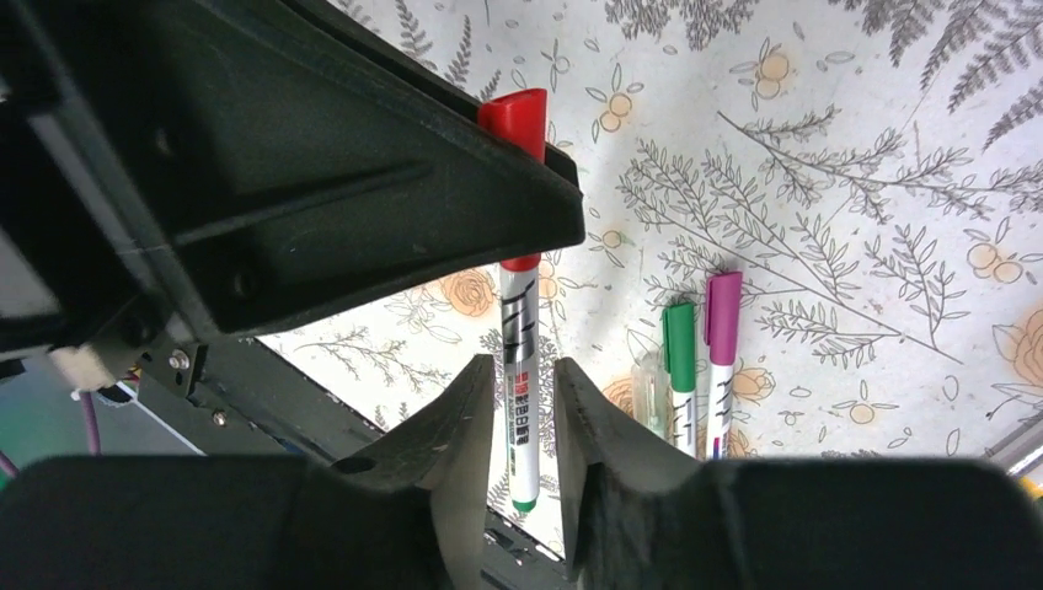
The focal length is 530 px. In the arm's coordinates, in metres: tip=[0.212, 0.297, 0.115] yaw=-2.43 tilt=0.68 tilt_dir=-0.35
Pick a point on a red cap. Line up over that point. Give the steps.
Red cap: pixel (515, 117)
Where the gripper would land: (523, 366)
Error right in the image ~ 0.008 m
Error up in the image ~ 0.066 m
Image right, in the arm's axes = (cos(yaw), sin(yaw)) = (cos(-2.43), sin(-2.43)) = (-0.757, -0.653)
Image up, in the arm's axes = (-sin(yaw), cos(yaw)) = (0.653, -0.757)
Move = error right * image right + error up * image up = 0.008 * (-0.757, -0.653) + 0.066 * (0.653, -0.757) = (0.037, -0.055) m
Target = tip + move = (0.212, 0.297) + (0.037, -0.055) = (0.249, 0.242) m
Length of the move = sqrt(0.037**2 + (-0.055)**2) = 0.066 m
Lined up before the move (within 0.02 m)? 0.066 >= 0.02, so no
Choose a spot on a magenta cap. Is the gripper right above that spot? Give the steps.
Magenta cap: pixel (722, 301)
Where the gripper would land: (523, 366)
Error right in the image ~ 0.049 m
Error up in the image ~ -0.006 m, ignoring height (the point only appears above the landing spot because of the viewpoint)
Image right, in the arm's axes = (cos(yaw), sin(yaw)) = (cos(-2.43), sin(-2.43)) = (-0.757, -0.653)
Image up, in the arm's axes = (-sin(yaw), cos(yaw)) = (0.653, -0.757)
Move = error right * image right + error up * image up = 0.049 * (-0.757, -0.653) + (-0.006) * (0.653, -0.757) = (-0.041, -0.027) m
Target = tip + move = (0.212, 0.297) + (-0.041, -0.027) = (0.171, 0.270) m
Length of the move = sqrt((-0.041)**2 + (-0.027)**2) = 0.049 m
Lined up (within 0.02 m)? 0.049 >= 0.02, so no
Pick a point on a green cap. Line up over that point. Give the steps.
Green cap: pixel (678, 338)
Where the gripper would land: (523, 366)
Error right in the image ~ 0.032 m
Error up in the image ~ -0.025 m, ignoring height (the point only appears above the landing spot because of the viewpoint)
Image right, in the arm's axes = (cos(yaw), sin(yaw)) = (cos(-2.43), sin(-2.43)) = (-0.757, -0.653)
Image up, in the arm's axes = (-sin(yaw), cos(yaw)) = (0.653, -0.757)
Move = error right * image right + error up * image up = 0.032 * (-0.757, -0.653) + (-0.025) * (0.653, -0.757) = (-0.041, -0.002) m
Target = tip + move = (0.212, 0.297) + (-0.041, -0.002) = (0.171, 0.295) m
Length of the move = sqrt((-0.041)**2 + (-0.002)**2) = 0.041 m
Lined up before the move (within 0.02 m)? 0.041 >= 0.02, so no
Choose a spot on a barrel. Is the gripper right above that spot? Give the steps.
Barrel: pixel (518, 320)
Where the gripper would land: (523, 366)
Error right in the image ~ 0.001 m
Error up in the image ~ 0.016 m
Image right, in the arm's axes = (cos(yaw), sin(yaw)) = (cos(-2.43), sin(-2.43)) = (-0.757, -0.653)
Image up, in the arm's axes = (-sin(yaw), cos(yaw)) = (0.653, -0.757)
Move = error right * image right + error up * image up = 0.001 * (-0.757, -0.653) + 0.016 * (0.653, -0.757) = (0.010, -0.013) m
Target = tip + move = (0.212, 0.297) + (0.010, -0.013) = (0.222, 0.284) m
Length of the move = sqrt(0.010**2 + (-0.013)**2) = 0.016 m
Lined up (within 0.02 m)? 0.016 < 0.02, so yes
